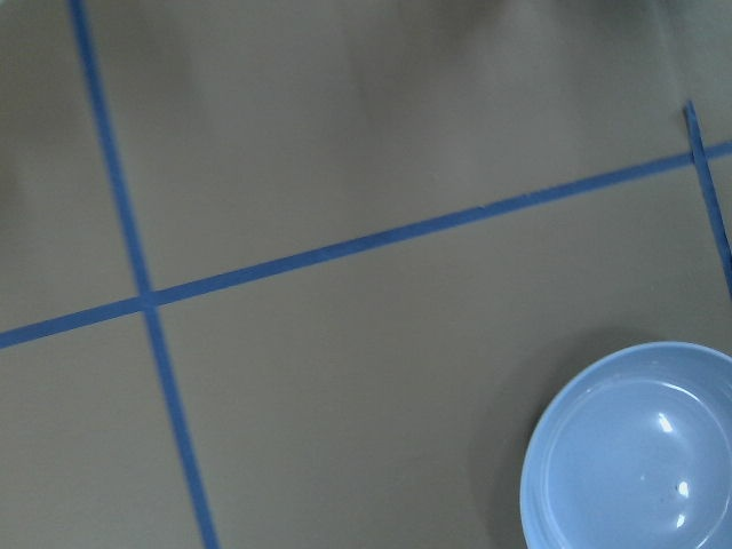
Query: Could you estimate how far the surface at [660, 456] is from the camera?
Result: Roughly 37.8cm
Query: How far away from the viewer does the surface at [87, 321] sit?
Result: Roughly 34.7cm
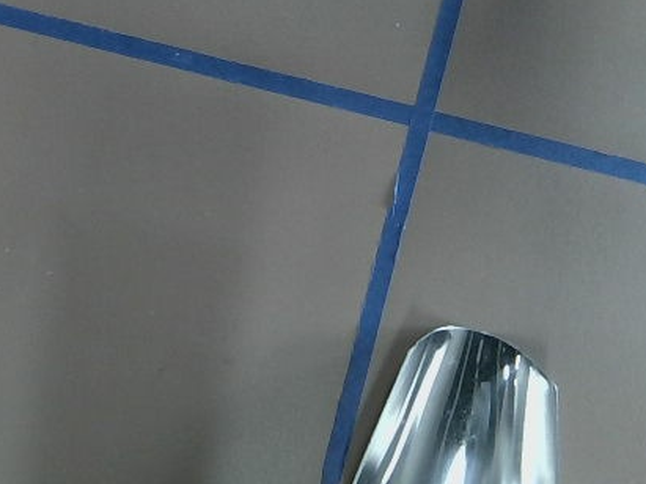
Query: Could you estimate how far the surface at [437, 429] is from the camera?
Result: Roughly 34.7cm
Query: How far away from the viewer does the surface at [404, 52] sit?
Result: Roughly 35.1cm
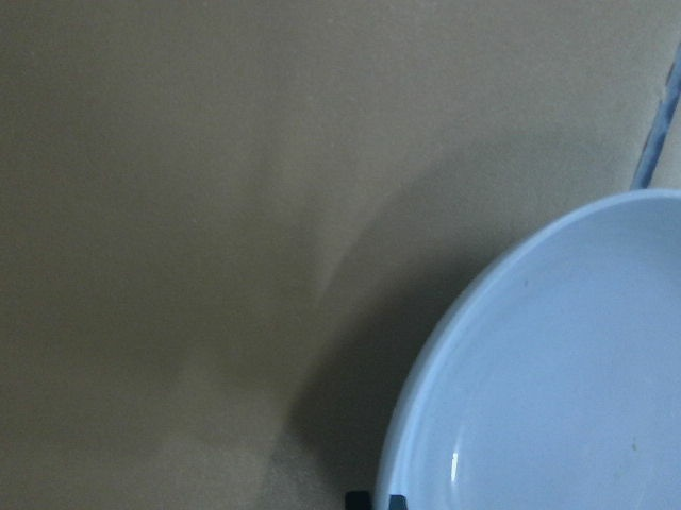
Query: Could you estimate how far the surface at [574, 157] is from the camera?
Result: Roughly 18.8cm
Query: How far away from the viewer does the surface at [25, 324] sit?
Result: Roughly 12.8cm
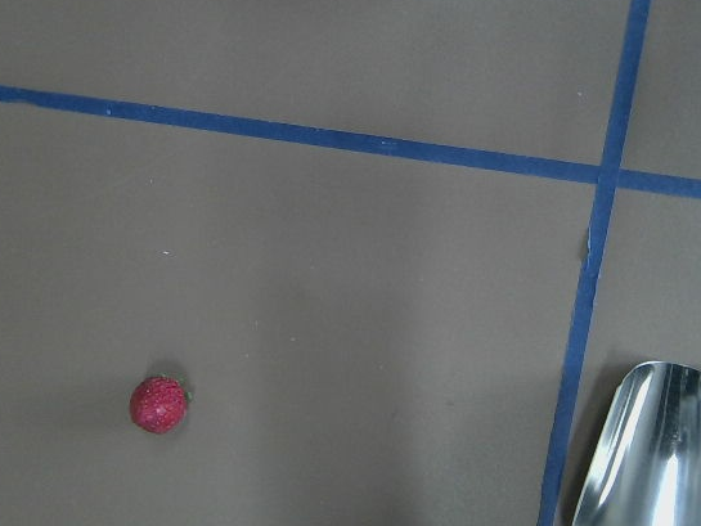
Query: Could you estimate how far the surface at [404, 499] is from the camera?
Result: Roughly 34.2cm
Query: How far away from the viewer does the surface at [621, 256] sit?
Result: Roughly 31.5cm
